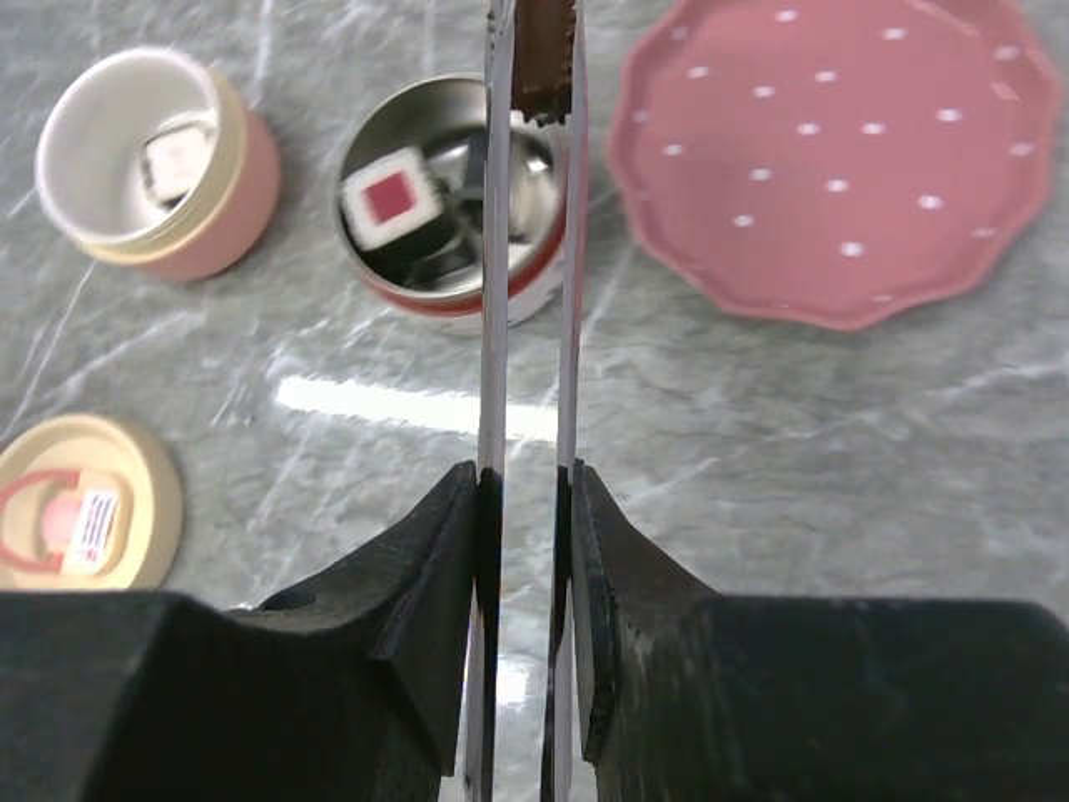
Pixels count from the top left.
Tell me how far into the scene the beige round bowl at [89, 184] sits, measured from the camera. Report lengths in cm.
About 36.4 centimeters

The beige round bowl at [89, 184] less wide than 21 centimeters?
Yes

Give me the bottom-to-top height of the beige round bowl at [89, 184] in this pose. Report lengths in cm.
About 5.8 centimeters

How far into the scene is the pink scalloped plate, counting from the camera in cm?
About 31.0 centimeters

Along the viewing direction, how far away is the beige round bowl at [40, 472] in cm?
About 35.2 centimeters

